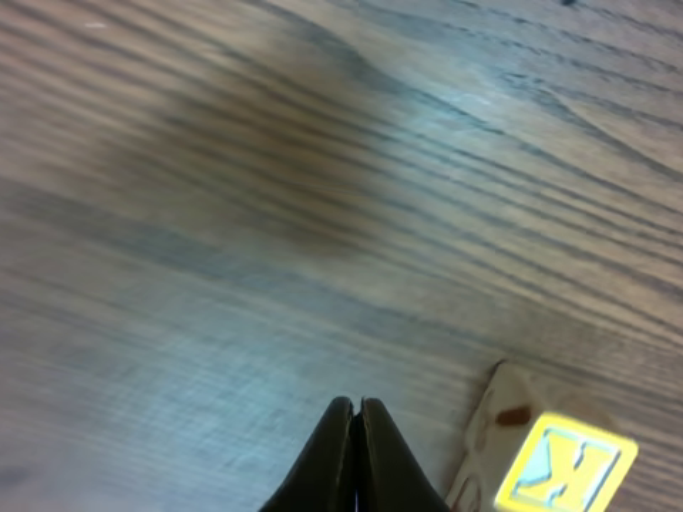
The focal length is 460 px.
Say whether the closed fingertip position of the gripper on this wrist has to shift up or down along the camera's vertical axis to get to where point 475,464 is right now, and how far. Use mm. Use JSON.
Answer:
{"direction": "down", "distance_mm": 30}

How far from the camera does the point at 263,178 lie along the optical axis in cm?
13.1

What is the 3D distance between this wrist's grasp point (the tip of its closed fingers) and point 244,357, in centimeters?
5.8

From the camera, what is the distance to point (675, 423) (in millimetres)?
149

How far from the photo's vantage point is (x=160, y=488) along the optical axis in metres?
0.153

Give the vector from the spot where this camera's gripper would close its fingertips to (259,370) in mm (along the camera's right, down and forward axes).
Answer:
(-28, 1, 49)

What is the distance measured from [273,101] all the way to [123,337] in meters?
0.083

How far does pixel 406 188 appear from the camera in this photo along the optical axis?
131mm

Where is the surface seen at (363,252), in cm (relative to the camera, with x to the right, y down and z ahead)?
(0.7, -0.1, 13.5)

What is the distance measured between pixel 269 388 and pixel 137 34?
0.352ft

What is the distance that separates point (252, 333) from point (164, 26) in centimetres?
8.8

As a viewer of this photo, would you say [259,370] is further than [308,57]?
Yes

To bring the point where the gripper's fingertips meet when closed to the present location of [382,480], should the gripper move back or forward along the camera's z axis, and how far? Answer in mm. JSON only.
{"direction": "back", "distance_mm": 34}

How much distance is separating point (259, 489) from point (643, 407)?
0.129 m

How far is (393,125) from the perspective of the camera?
12.7 cm

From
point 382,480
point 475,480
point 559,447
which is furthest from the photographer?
point 475,480

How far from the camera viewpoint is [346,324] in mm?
140

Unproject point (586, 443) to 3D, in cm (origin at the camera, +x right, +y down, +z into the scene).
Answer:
(6.3, 4.8, 11.6)

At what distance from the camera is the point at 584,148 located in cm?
12.9

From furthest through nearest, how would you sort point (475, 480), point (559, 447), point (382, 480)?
point (475, 480) → point (559, 447) → point (382, 480)

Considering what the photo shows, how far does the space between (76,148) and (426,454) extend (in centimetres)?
14.0

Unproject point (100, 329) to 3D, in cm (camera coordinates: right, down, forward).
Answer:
(-7.2, 2.2, 14.1)

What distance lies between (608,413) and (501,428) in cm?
4.3

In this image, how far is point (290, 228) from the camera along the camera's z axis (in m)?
0.134

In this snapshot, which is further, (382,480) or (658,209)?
(658,209)

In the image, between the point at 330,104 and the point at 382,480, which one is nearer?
the point at 382,480

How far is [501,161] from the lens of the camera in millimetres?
129
